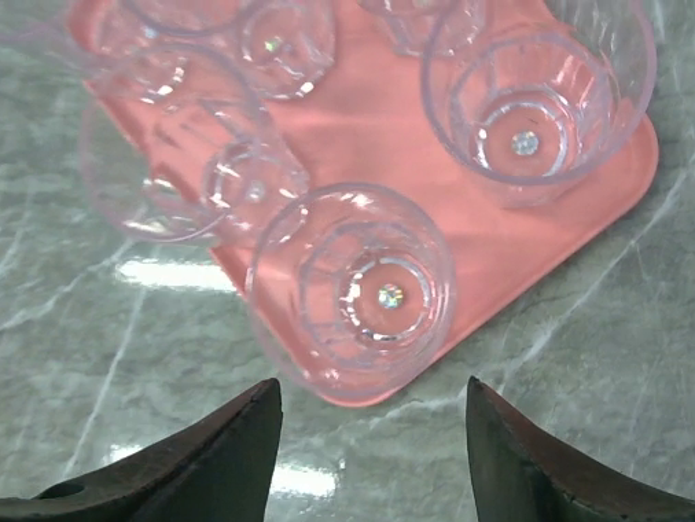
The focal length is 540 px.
Q1. how far forward must the claw go to be level with the salmon-pink rectangular tray at (359, 129)
Answer in centimeters. Roughly is fine.
A1. Approximately 19 centimetres.

Q2. If you want to line up with the salmon-pink rectangular tray at (359, 129), is it a left or a right move?
A2. The salmon-pink rectangular tray at (359, 129)? left.

